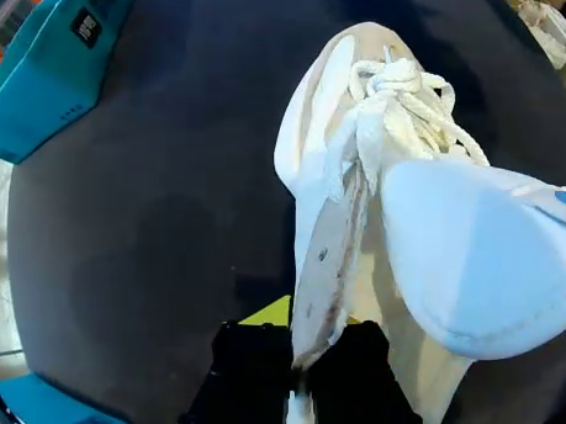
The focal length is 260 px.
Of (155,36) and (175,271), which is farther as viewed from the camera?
(155,36)

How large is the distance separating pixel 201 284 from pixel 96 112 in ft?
0.883

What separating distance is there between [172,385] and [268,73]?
12.46 inches

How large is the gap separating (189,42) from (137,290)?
0.925ft

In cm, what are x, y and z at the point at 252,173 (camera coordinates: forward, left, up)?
(21.1, 2.5, 3.2)

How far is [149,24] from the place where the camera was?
28.1 cm

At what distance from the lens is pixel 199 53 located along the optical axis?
9.68 inches

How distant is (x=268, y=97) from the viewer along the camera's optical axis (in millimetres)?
220

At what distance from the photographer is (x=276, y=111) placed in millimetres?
215

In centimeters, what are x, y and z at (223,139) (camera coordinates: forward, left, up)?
(22.1, 5.3, 6.3)

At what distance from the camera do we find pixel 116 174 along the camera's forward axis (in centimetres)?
24.0

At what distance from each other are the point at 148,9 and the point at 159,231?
377 millimetres

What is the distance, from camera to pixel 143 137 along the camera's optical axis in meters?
0.240

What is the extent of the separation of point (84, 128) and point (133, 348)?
280 millimetres

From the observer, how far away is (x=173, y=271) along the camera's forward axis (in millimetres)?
211

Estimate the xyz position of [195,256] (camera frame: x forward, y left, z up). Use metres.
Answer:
(0.209, 0.074, -0.038)

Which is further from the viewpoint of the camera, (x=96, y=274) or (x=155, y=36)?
(x=155, y=36)

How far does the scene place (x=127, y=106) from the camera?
253 millimetres

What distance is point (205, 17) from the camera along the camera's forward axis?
0.258 m

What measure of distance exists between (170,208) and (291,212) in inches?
4.31
